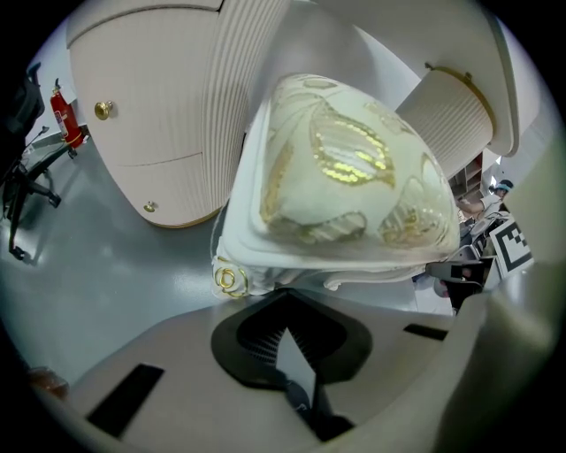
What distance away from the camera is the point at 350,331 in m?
0.052
